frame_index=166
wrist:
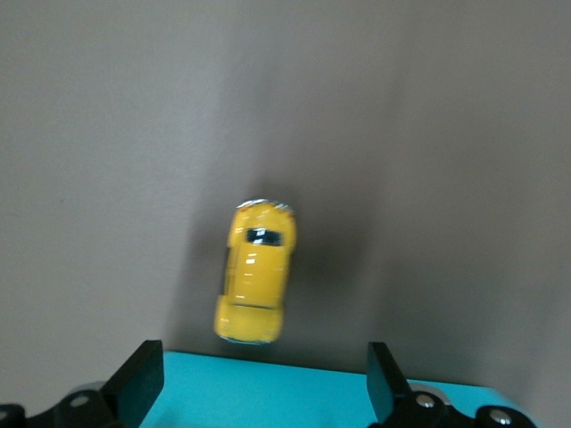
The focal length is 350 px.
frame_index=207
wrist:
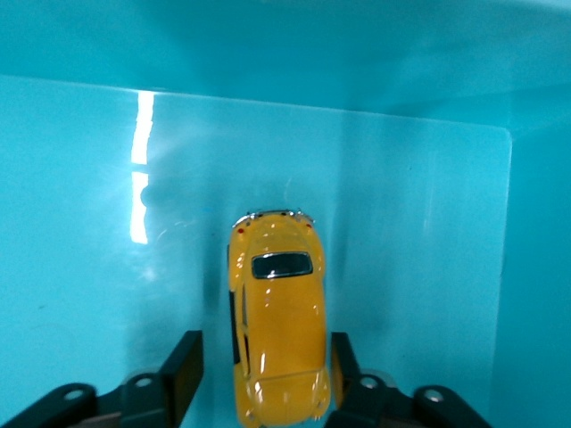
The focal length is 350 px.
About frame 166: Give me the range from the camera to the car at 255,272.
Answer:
It's roughly 22.8 cm from the lens.
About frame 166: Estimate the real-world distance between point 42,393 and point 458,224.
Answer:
I'd say 34.9 cm.
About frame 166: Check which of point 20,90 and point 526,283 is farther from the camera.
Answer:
Point 526,283, I'd say.
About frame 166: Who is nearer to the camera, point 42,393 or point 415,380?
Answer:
Point 42,393 is nearer the lens.
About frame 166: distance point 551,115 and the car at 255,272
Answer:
Straight line: 26.9 cm.
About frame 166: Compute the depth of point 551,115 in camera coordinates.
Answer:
Around 27.9 cm.
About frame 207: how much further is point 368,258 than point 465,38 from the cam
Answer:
That's about 8.1 cm.
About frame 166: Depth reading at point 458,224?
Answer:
About 28.2 cm.
